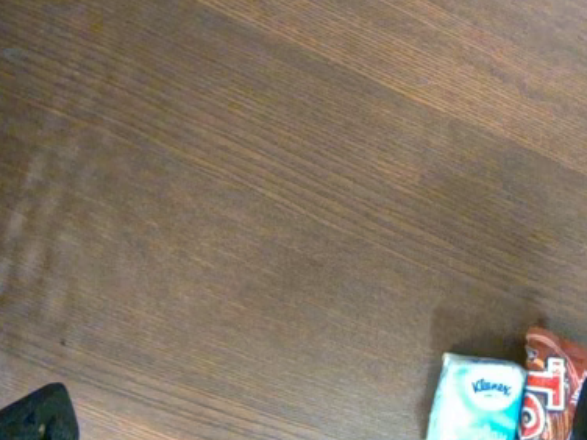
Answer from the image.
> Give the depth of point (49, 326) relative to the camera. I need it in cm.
35 cm.
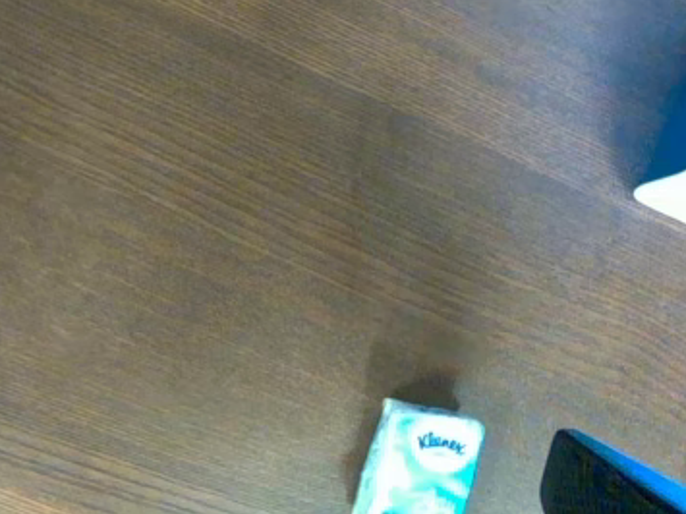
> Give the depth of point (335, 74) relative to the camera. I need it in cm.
35 cm.
